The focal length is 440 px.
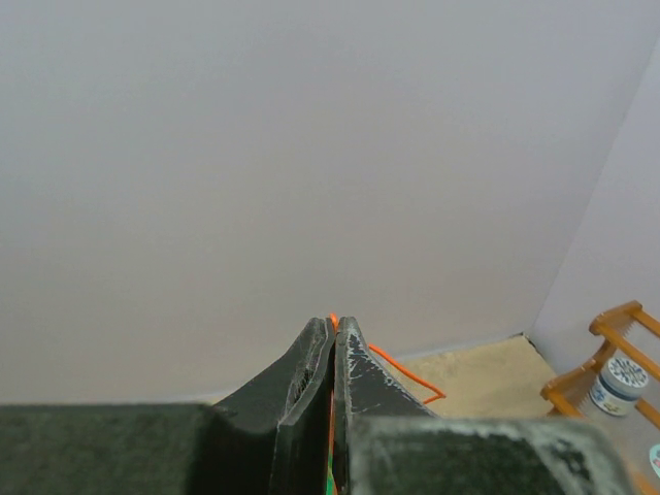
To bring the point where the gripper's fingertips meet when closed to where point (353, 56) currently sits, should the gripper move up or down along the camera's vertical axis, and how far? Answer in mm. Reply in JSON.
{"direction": "up", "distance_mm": 271}

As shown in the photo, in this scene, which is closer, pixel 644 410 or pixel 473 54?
pixel 473 54

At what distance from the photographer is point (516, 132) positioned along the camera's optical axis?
2.315 ft

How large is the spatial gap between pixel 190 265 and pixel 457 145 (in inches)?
17.79

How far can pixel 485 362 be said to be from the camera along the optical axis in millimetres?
949

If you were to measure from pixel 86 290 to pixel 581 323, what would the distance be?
0.925m

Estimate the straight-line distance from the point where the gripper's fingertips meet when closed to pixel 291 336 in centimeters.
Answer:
69.7

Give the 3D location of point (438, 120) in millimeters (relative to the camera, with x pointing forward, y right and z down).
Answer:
(654, 163, -190)

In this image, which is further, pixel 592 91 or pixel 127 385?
pixel 127 385

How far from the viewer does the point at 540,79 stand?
26.07 inches

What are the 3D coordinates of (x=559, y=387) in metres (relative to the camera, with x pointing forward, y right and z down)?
(0.692, 0.373, 0.227)

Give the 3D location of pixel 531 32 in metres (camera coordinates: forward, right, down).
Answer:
(0.614, 0.289, -0.308)

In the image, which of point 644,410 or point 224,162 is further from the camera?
point 644,410

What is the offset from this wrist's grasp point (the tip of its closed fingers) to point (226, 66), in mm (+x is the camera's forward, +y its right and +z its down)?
(387, -124, -241)

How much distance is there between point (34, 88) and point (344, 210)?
16.33 inches

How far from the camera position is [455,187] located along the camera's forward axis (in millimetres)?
733

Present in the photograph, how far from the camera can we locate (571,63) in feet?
2.168

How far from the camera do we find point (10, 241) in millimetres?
591

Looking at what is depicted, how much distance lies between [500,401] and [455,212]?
402mm

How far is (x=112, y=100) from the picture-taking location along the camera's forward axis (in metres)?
0.524

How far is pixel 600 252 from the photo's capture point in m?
0.842

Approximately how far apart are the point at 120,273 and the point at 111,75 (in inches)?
11.05

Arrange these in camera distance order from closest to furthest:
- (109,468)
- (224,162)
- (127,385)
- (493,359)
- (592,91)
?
(109,468) < (224,162) < (592,91) < (127,385) < (493,359)

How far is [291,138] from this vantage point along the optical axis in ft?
1.999

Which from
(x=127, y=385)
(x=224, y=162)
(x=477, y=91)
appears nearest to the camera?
(x=224, y=162)

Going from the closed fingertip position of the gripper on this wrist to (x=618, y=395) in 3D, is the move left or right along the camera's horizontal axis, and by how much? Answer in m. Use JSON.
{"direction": "right", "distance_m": 0.440}

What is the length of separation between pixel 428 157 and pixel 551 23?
10.02 inches
